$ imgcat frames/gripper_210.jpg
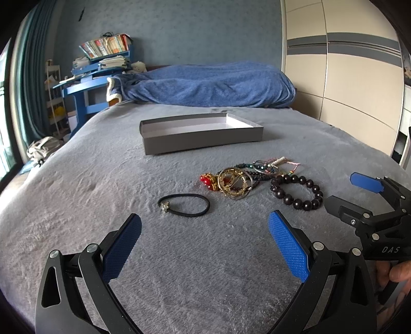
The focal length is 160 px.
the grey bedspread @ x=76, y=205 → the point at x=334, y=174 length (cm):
46.5
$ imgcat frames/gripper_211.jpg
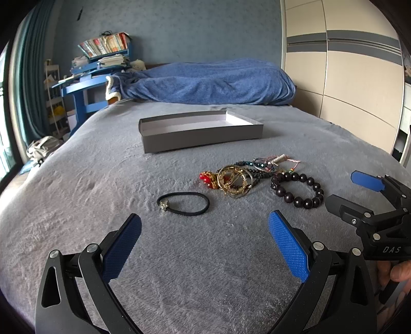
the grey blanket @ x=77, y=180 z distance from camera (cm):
20.9
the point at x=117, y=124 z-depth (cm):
49.7
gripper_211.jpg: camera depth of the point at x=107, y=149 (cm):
31.2
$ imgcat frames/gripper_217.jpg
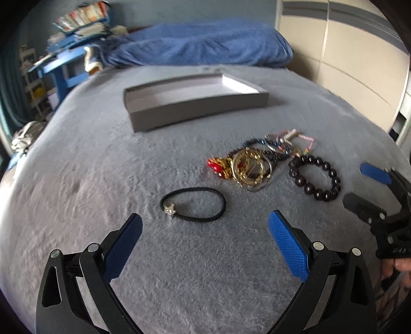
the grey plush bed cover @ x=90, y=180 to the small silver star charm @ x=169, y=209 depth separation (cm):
2.5
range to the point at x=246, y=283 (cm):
9.7
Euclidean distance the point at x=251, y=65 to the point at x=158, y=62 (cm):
57.2
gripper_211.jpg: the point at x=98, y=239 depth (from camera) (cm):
12.6
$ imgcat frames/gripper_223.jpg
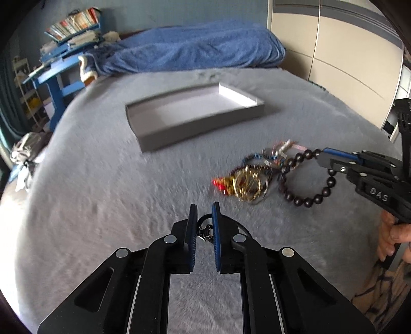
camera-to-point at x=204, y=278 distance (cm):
13.3
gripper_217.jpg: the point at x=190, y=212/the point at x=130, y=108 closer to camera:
point at x=190, y=212
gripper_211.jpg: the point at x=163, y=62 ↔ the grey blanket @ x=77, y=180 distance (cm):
176.1
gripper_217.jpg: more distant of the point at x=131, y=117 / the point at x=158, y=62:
point at x=158, y=62
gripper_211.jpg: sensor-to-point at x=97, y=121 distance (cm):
50.4
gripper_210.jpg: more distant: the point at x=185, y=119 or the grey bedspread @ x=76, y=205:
point at x=185, y=119
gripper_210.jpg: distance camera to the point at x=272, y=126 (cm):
55.6
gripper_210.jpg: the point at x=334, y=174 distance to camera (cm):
25.4
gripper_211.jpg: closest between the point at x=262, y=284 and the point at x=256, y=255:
point at x=262, y=284
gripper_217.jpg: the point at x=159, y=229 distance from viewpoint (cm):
13.0
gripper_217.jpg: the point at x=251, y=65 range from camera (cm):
82.1
